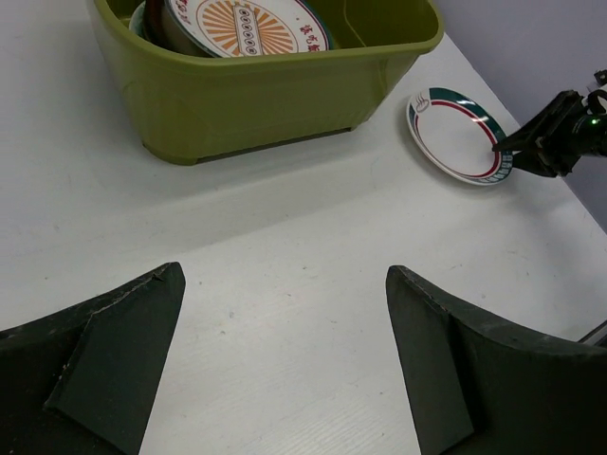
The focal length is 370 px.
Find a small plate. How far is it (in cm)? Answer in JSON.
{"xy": [456, 133], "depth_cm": 61.5}
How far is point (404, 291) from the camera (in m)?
0.124
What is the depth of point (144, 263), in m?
0.371
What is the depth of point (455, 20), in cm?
82.0
